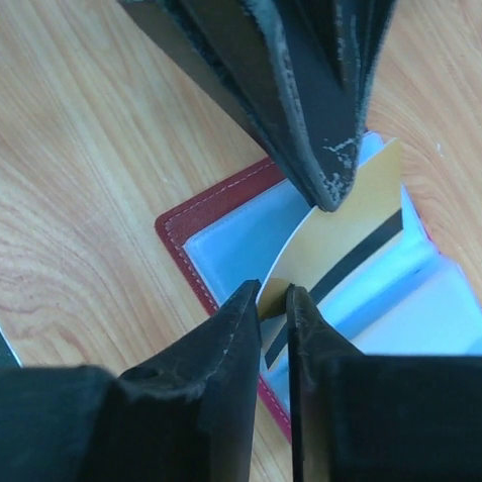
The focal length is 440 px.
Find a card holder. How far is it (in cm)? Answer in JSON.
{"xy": [397, 300], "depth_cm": 18.0}
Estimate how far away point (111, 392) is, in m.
0.04
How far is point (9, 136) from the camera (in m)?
0.16
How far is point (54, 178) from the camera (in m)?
0.16
